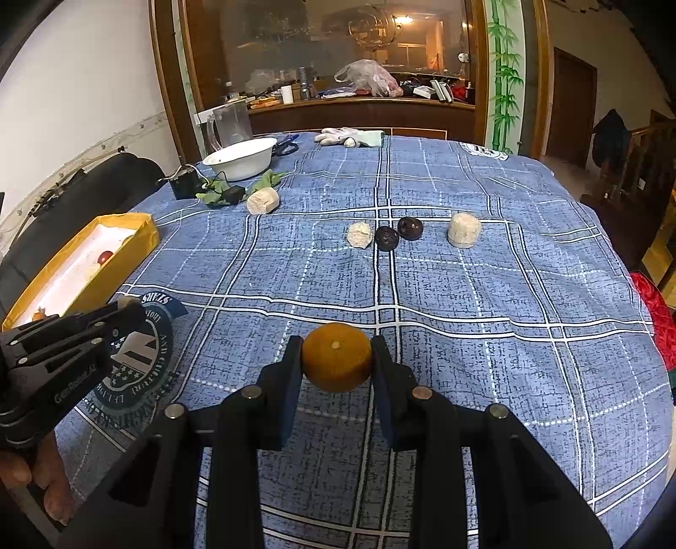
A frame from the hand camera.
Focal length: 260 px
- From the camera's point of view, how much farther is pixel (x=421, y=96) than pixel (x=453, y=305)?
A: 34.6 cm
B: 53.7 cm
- B
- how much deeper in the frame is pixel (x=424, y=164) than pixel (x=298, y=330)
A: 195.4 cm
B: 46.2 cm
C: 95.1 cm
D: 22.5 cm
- D
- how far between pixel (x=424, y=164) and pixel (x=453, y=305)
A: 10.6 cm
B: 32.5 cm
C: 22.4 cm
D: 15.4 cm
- B
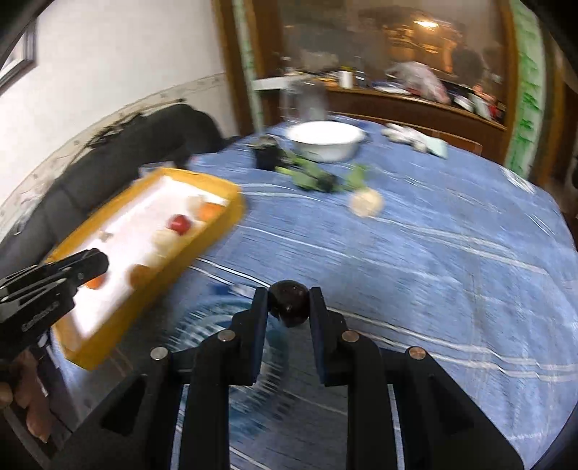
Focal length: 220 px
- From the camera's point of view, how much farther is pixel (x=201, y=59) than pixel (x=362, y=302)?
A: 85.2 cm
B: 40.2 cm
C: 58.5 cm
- A
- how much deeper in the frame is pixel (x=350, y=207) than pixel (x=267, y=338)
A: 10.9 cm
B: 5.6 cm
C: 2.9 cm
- A
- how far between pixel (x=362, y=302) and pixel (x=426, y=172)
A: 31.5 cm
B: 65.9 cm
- A
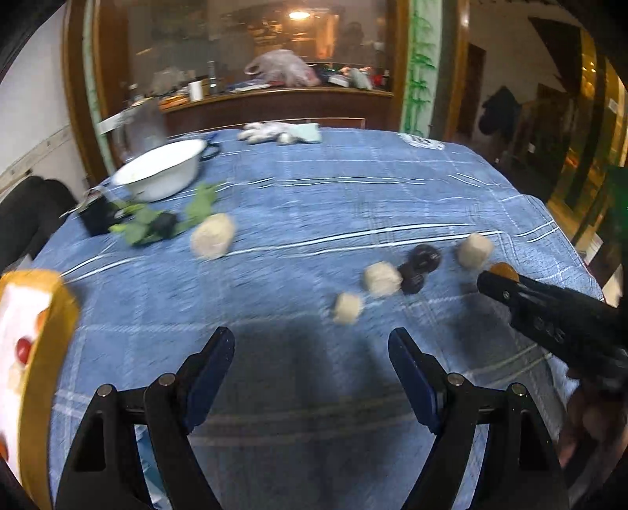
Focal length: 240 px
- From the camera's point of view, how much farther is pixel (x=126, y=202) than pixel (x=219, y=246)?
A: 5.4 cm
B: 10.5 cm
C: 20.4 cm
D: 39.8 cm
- A
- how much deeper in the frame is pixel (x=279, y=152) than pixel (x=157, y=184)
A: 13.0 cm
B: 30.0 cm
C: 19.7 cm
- A
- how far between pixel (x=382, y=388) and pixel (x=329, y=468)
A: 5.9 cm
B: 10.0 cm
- A
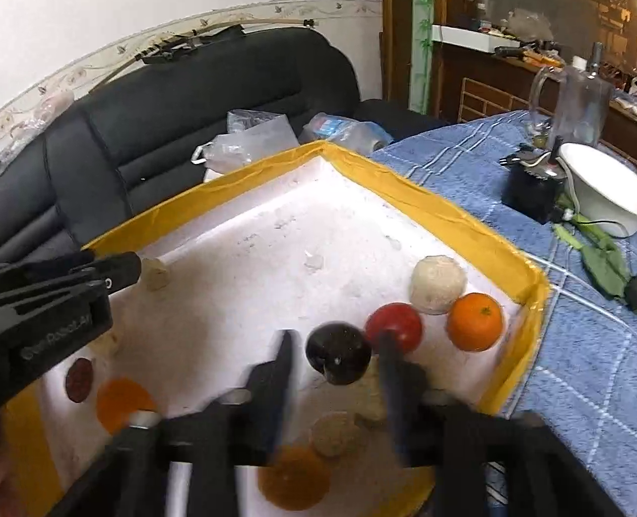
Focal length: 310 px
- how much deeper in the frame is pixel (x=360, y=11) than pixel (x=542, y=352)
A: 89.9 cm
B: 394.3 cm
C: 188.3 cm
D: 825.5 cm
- A
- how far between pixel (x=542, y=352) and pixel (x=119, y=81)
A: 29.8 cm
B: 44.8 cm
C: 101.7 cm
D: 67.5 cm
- C
